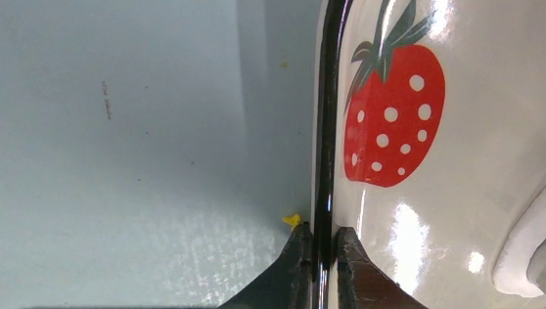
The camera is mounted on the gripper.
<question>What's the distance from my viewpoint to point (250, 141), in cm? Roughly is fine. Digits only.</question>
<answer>12</answer>
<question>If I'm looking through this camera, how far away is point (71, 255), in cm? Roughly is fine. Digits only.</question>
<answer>12</answer>
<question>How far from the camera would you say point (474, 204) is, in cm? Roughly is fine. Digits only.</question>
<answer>17</answer>
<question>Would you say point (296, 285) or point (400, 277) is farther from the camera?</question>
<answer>point (400, 277)</answer>
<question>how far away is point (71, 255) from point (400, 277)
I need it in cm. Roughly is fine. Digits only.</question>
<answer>13</answer>
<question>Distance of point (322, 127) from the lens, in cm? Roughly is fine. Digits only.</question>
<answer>12</answer>
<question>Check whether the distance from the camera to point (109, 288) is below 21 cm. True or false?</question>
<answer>True.</answer>
